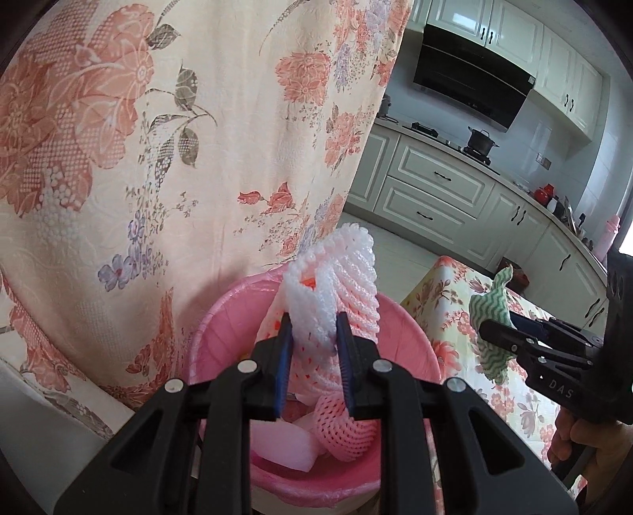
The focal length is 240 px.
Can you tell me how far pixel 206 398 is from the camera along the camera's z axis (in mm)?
66

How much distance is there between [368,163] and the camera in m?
1.601

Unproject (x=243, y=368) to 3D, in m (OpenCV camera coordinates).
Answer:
(-0.024, 0.037, 0.075)

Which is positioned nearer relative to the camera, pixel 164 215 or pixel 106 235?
pixel 106 235

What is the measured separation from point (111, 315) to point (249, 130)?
0.615 ft

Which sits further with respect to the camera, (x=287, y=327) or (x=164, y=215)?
(x=164, y=215)

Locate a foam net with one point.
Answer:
(336, 285)

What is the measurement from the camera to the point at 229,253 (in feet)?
0.872

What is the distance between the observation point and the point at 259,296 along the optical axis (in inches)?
10.26

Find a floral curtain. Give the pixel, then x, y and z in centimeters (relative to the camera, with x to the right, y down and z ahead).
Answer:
[158, 159], at (-10.0, -6.5, 12.3)

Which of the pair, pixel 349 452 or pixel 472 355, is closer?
pixel 349 452

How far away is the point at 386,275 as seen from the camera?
4.697ft

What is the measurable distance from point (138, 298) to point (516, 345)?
0.846 ft

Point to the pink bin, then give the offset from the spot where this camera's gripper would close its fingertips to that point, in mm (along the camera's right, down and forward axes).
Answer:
(222, 337), offset (-95, 43, 99)

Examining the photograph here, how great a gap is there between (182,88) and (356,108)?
14.62 inches

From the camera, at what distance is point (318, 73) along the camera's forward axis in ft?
0.676

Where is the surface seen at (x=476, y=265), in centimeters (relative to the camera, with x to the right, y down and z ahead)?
(126.5, 3.5, 161.8)

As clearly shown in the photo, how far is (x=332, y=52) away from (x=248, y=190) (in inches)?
7.48

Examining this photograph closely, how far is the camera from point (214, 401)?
0.192 ft

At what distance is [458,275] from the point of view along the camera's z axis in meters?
0.479
